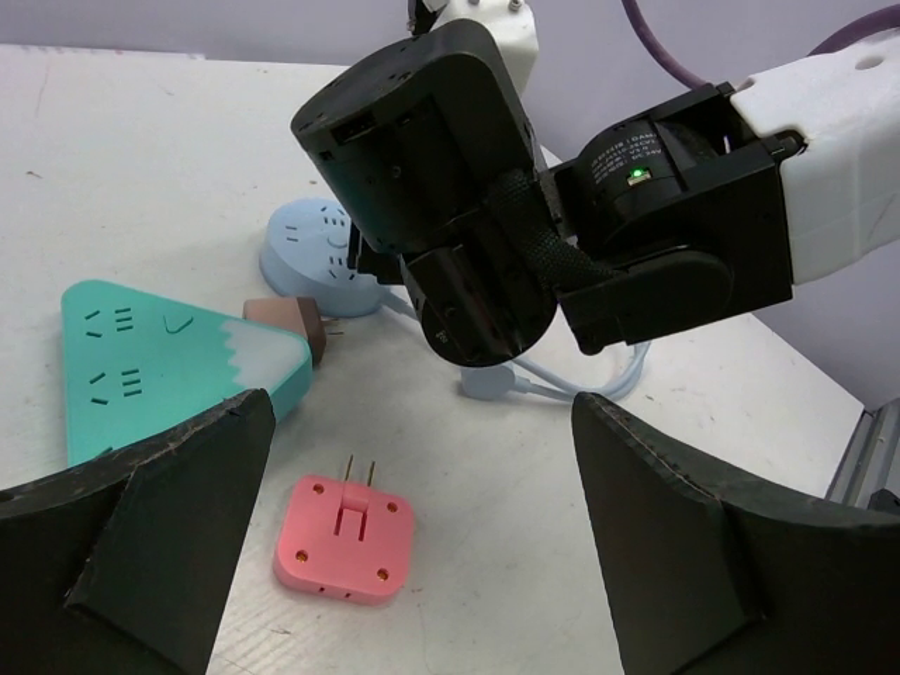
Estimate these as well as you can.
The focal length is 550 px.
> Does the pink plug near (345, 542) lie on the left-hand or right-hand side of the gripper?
left
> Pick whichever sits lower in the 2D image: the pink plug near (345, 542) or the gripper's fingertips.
the pink plug near (345, 542)
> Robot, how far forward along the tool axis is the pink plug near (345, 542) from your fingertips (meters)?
0.013
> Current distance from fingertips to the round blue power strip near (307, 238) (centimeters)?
27.5
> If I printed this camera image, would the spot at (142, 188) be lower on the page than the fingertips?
no
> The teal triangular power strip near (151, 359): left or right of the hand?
left
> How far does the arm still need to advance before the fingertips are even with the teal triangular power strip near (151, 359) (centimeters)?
8.4
